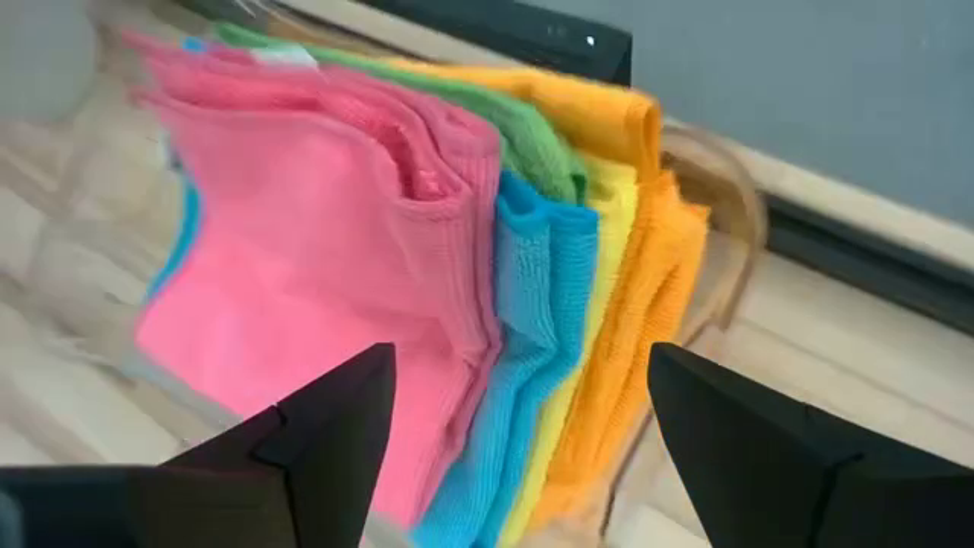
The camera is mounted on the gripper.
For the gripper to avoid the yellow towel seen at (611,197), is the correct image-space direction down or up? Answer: down
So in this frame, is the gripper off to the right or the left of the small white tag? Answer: right
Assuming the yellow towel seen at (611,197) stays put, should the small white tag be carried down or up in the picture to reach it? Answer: down
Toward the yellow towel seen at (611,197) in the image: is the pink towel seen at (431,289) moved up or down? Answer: up
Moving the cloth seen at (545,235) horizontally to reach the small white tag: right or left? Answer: left
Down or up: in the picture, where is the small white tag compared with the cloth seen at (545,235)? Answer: up
